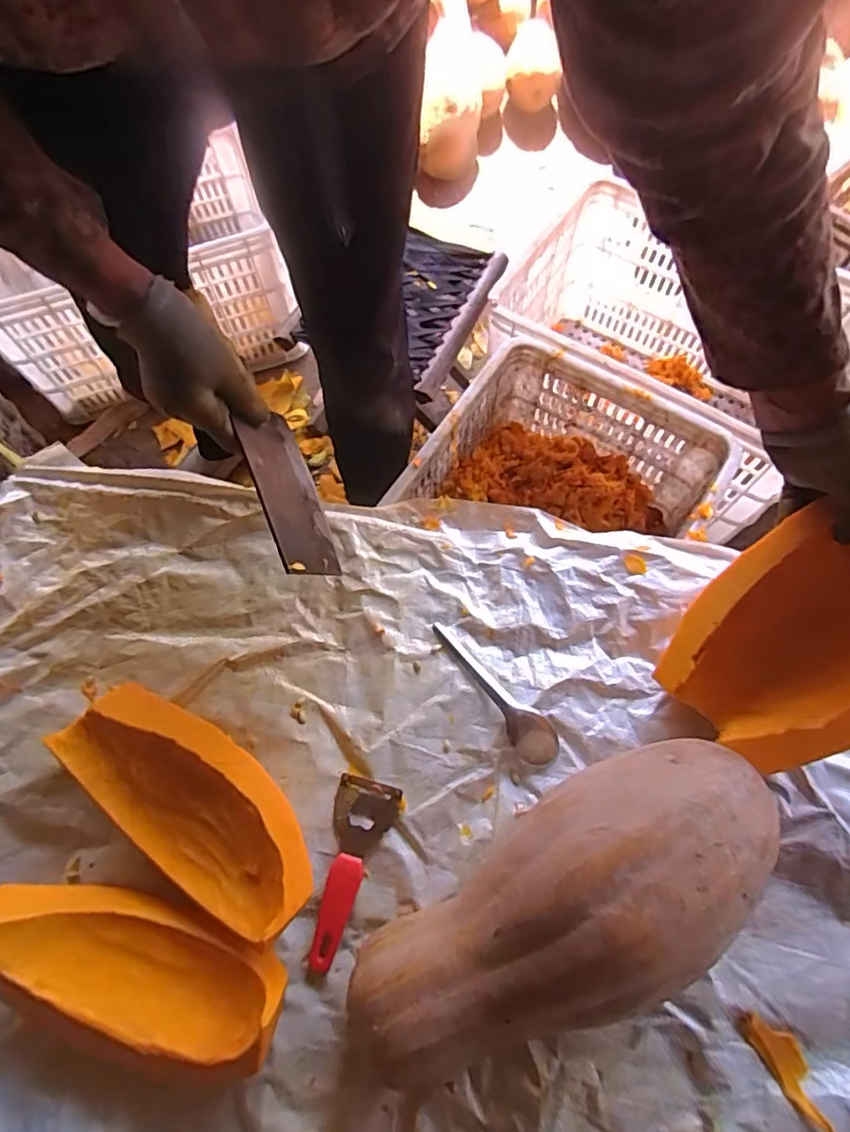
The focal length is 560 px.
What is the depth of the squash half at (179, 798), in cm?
48.0
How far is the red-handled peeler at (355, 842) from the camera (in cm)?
48.6
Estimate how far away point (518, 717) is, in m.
0.531
